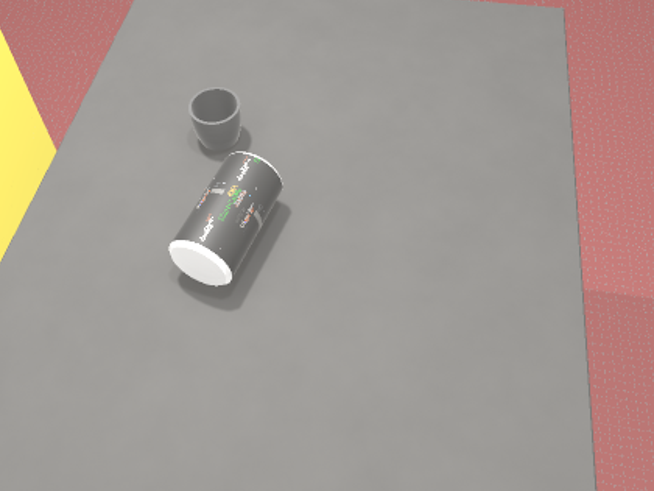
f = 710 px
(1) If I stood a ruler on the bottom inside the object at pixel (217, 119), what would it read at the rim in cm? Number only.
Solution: 4.6
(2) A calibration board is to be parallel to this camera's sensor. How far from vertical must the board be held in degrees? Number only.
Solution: 57
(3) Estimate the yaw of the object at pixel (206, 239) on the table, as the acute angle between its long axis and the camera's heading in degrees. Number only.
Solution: 22
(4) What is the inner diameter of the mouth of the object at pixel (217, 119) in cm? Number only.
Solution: 5.0
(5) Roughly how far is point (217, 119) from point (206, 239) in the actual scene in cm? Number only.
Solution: 21.2
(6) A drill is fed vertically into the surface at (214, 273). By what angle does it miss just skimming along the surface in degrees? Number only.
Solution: 1
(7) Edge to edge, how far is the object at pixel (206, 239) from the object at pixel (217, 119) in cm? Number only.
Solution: 4.4
